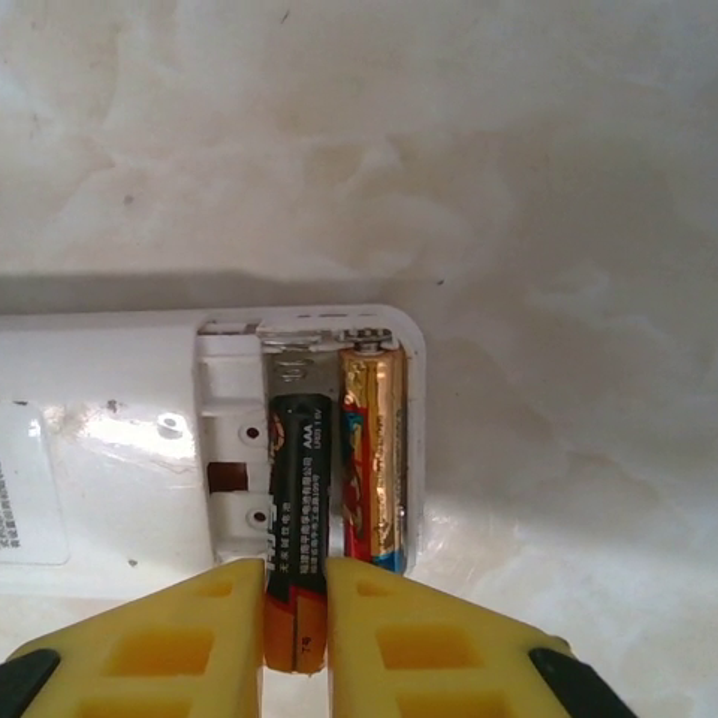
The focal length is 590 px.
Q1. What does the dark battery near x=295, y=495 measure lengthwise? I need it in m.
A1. It's 0.044 metres long.

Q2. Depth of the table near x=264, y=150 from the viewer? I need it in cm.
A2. The depth is 9.8 centimetres.

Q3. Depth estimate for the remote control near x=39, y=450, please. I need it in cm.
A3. Its depth is about 9.9 centimetres.

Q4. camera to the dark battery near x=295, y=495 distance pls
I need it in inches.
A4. It's 3.6 inches away.

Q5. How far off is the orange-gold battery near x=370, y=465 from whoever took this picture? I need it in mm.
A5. It's roughly 94 millimetres from the lens.

